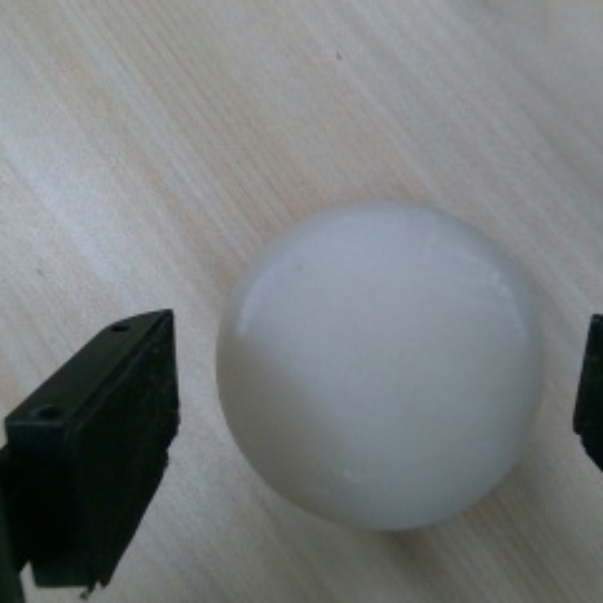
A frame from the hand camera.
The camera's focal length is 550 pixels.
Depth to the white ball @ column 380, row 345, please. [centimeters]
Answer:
About 10.2cm.
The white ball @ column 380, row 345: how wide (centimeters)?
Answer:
About 6.3cm.
